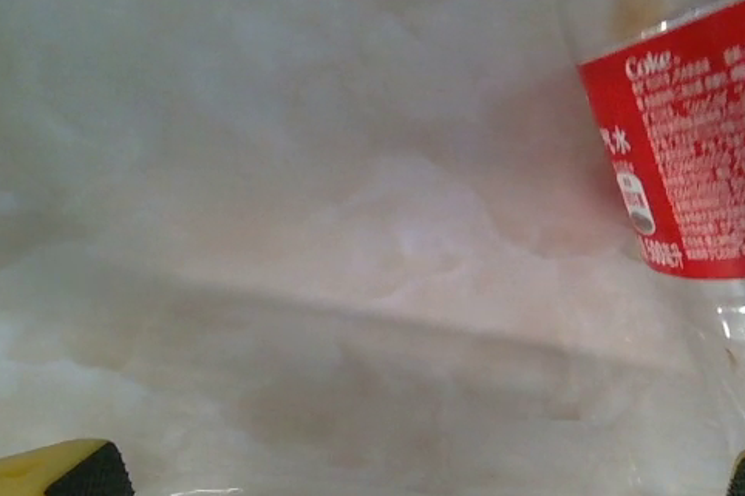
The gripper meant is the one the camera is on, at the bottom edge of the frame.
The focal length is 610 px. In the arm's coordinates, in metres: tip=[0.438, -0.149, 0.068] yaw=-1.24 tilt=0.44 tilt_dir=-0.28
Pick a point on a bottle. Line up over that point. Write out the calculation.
Bottle: at (742, 16)
Spot straight below the gripper: (368, 380)
Error right in the image ≈ 0.046 m
Error up in the image ≈ 0.070 m
Image right, in the arm's axes = (cos(yaw), sin(yaw)) = (cos(-1.24), sin(-1.24)) = (0.325, -0.946)
Image up, in the arm's axes = (-sin(yaw), cos(yaw)) = (0.946, 0.325)
Move = error right · image right + error up · image up = 0.046 · (0.325, -0.946) + 0.070 · (0.946, 0.325) = (0.081, -0.021) m
Goal = tip + move = (0.438, -0.149) + (0.081, -0.021) = (0.519, -0.170) m
Distance to move = √(0.081² + (-0.021)²) = 0.084 m
Lined up already (within 0.02 m)? 0.084 ≥ 0.02, so no
